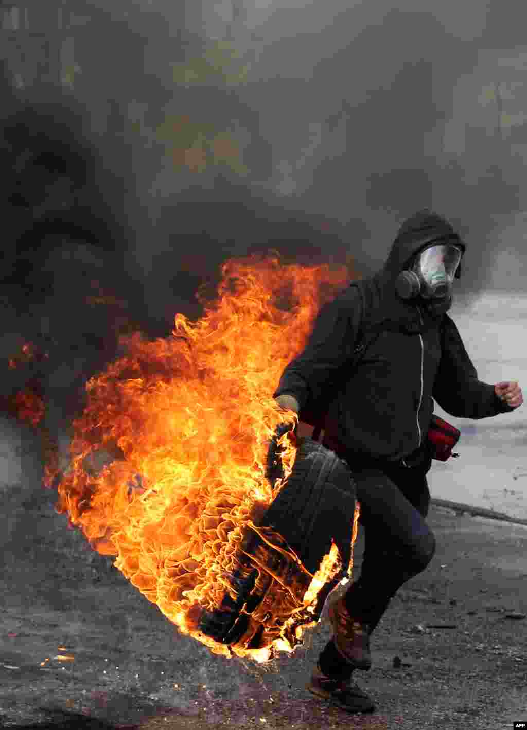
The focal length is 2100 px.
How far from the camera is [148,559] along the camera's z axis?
7.00m

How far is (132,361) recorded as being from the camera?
14602 mm

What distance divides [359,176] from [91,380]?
13.2 feet

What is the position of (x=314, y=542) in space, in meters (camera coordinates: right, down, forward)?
(0.16, 0.57, 6.69)

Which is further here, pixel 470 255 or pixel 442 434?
pixel 470 255

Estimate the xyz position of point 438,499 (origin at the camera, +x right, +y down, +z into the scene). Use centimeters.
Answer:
(134, 104, 1609)

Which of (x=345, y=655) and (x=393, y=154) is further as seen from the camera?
(x=393, y=154)

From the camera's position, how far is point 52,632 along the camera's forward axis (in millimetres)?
9398

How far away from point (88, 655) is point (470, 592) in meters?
3.12

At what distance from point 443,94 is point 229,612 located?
1132 centimetres

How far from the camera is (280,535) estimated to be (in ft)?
21.7

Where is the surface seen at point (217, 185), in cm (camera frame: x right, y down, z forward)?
(-36, -139, 1622)

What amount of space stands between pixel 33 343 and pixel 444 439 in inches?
301

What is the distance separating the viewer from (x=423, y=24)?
17.5 m

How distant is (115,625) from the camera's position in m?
9.66

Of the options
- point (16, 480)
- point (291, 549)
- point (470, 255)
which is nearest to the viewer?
point (291, 549)

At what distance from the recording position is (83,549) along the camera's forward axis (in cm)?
1242

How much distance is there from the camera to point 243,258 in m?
16.0

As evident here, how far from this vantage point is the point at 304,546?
6.66 meters

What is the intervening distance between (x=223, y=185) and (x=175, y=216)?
1.44ft

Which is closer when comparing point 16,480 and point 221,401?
point 221,401

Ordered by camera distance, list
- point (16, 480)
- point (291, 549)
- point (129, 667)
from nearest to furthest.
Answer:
point (291, 549) < point (129, 667) < point (16, 480)

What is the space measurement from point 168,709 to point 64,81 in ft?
31.5
